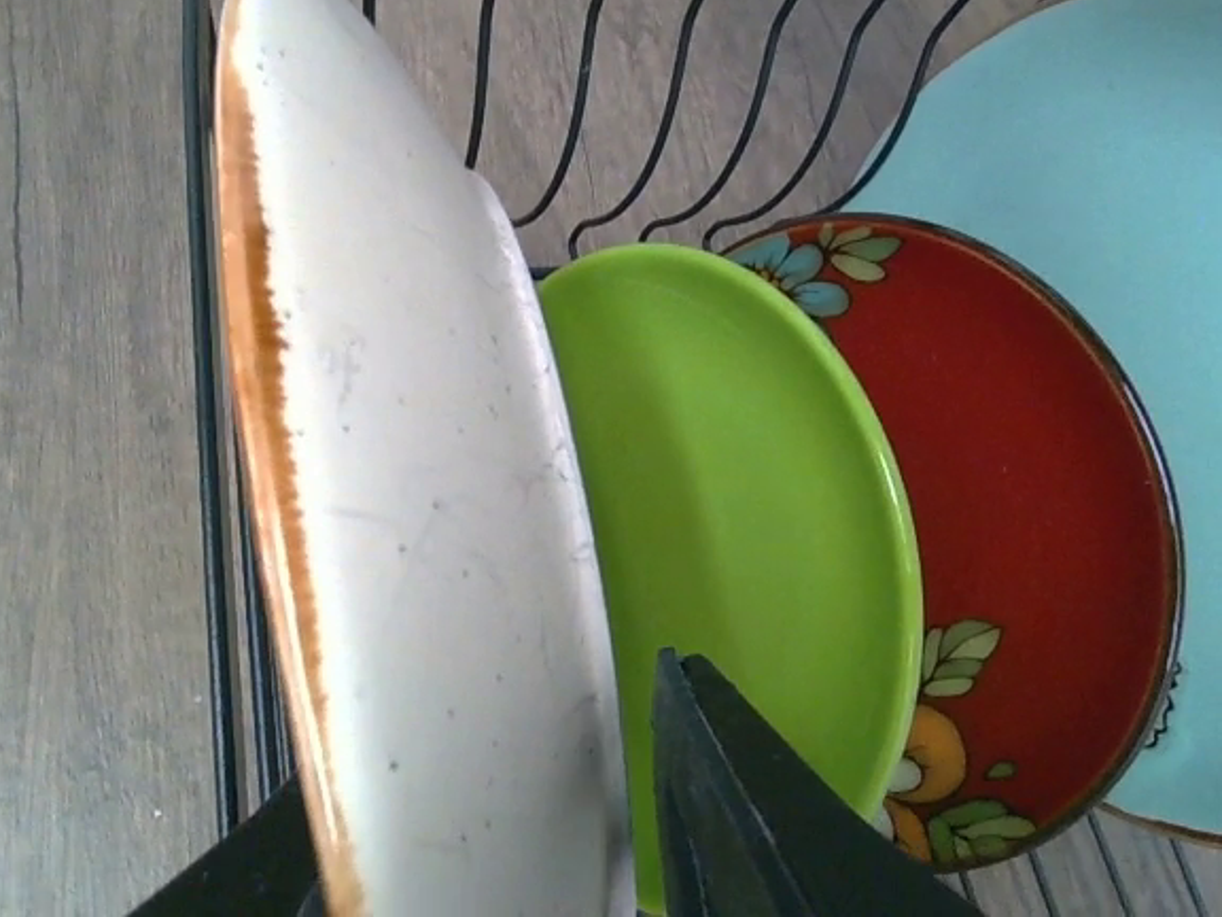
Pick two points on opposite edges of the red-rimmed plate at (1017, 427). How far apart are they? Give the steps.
Real span: about 12.9 cm
Edge pixels: (908, 221), (1070, 819)
Span in pixels = sqrt((1070 - 908)^2 + (819 - 221)^2) = 620 px
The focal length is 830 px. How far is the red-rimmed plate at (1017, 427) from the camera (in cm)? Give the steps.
Distance from the camera = focal length * real span / span in pixels = 830 * 12.9 / 620 = 17.3 cm
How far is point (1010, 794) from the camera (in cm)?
17.5
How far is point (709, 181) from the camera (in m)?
0.345
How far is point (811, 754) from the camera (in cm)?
15.8
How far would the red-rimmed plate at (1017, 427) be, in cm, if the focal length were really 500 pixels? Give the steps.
Distance from the camera = focal length * real span / span in pixels = 500 * 12.9 / 620 = 10.4 cm
